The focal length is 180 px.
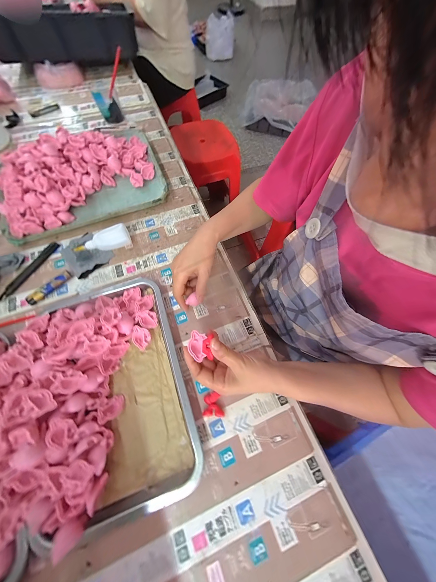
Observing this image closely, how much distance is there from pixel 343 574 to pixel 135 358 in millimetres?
373

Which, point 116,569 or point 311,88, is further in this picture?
point 311,88

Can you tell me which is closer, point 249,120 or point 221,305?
point 221,305

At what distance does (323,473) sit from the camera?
0.25m

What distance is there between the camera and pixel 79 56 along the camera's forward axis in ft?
1.89

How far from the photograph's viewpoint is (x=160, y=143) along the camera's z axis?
0.49 metres

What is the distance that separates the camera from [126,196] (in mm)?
423

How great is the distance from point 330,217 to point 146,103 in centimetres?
68.2

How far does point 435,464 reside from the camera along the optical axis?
0.49 metres

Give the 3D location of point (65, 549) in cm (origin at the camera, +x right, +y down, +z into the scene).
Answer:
(-16.8, 28.4, 20.2)

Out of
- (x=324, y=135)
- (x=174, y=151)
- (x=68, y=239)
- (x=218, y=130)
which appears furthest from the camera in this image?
(x=218, y=130)

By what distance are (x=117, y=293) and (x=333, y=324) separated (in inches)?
13.46

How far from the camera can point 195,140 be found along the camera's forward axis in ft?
2.76

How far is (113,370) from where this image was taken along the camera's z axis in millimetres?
284

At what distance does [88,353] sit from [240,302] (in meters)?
0.26

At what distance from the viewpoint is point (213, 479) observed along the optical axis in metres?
0.25

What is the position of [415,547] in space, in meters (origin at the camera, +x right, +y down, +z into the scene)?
(0.457, 0.592, 0.426)

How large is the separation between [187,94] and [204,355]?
1468 millimetres

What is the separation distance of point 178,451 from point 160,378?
100 millimetres

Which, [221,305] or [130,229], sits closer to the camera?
[221,305]

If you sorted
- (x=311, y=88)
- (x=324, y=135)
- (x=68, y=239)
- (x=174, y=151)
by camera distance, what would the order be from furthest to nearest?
(x=311, y=88), (x=174, y=151), (x=68, y=239), (x=324, y=135)

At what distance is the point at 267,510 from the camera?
0.23m

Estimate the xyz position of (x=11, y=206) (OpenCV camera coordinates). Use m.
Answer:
(-0.411, -0.167, 0.365)
